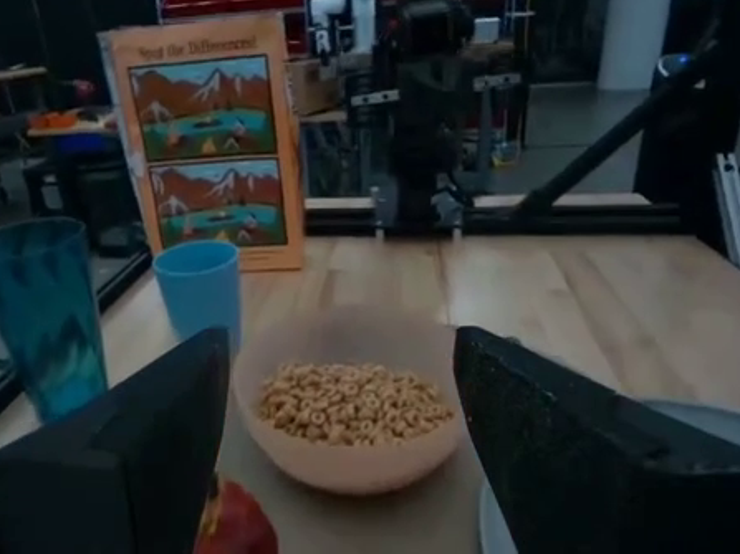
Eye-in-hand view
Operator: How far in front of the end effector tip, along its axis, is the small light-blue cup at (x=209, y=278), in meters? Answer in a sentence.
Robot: The forward distance from the fingertips along the tool axis to the small light-blue cup at (x=209, y=278) is 0.341 meters.
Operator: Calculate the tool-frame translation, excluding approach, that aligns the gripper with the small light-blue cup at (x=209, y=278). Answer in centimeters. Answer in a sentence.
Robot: To line the gripper up with the small light-blue cup at (x=209, y=278) in its own frame, it should move 9.4 centimeters left and 12.0 centimeters down.
